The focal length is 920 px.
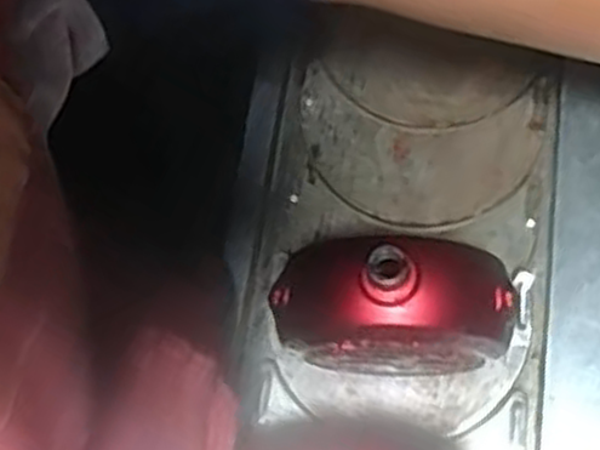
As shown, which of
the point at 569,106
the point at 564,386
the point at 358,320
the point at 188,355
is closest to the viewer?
the point at 188,355

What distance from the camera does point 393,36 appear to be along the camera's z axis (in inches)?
27.10

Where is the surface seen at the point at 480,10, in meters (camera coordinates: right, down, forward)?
(0.077, -0.092, 0.390)

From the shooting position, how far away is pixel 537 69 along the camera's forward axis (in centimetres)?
65.6

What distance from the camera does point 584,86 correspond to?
2.122ft

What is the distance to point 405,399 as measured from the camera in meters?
0.605

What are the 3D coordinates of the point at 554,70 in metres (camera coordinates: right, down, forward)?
(0.183, -0.110, 0.652)

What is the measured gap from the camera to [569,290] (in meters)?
0.590

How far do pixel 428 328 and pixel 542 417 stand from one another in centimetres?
14.5

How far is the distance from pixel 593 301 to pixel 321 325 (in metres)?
0.193

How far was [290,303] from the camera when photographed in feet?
1.718

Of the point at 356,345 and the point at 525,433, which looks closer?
the point at 356,345

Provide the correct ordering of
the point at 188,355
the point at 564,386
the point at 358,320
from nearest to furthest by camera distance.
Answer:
1. the point at 188,355
2. the point at 358,320
3. the point at 564,386

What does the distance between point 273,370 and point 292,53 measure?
0.794ft

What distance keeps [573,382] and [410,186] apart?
0.584 feet

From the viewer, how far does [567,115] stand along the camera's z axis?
0.644 m

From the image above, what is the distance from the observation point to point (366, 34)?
0.692m

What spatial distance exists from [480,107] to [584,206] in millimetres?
108

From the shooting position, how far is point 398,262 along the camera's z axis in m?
0.467

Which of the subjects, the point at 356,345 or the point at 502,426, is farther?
the point at 502,426

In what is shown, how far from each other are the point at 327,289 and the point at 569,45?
18.2cm

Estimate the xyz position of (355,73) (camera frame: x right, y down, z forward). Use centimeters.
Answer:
(4.2, -11.3, 68.4)

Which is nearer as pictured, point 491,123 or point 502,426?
point 502,426
